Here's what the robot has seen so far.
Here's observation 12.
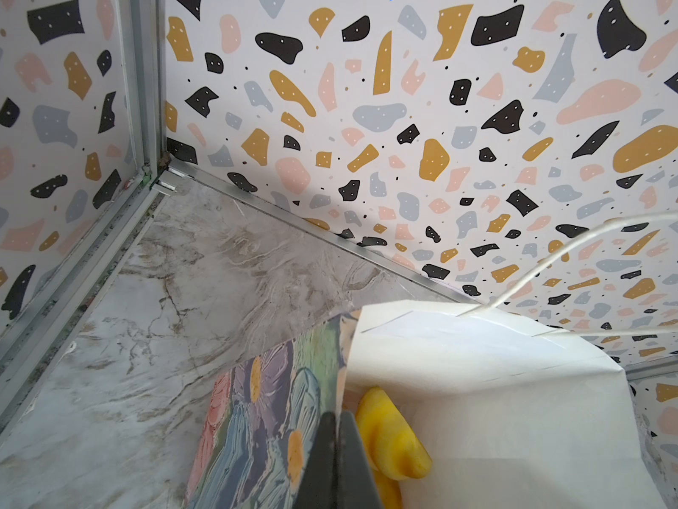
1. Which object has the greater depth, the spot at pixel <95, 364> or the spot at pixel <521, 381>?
spot at pixel <95, 364>
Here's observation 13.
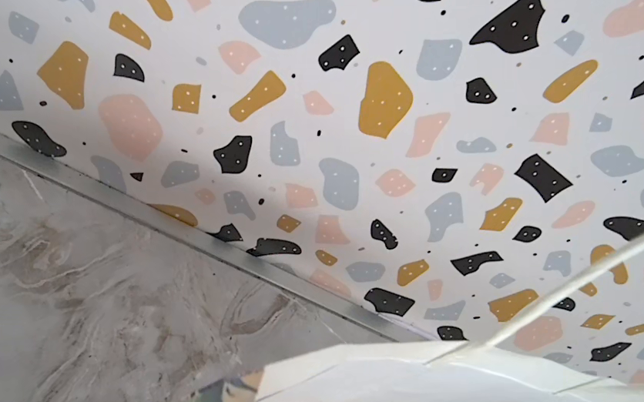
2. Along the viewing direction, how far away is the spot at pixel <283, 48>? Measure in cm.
40.2
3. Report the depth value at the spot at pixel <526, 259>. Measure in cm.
56.2
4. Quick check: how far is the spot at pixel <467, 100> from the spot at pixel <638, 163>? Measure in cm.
15.7
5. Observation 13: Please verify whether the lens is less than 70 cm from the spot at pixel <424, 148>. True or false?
True.
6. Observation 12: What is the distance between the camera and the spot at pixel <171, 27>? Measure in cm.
31.6
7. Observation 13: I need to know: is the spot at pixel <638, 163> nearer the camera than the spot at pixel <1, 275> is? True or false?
False.
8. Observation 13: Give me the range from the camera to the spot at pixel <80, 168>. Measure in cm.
45.9
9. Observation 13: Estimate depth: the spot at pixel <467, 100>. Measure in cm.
44.0
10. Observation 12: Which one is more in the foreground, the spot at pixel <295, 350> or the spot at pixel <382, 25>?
spot at pixel <295, 350>
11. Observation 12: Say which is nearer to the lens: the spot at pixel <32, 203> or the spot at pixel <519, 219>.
spot at pixel <32, 203>
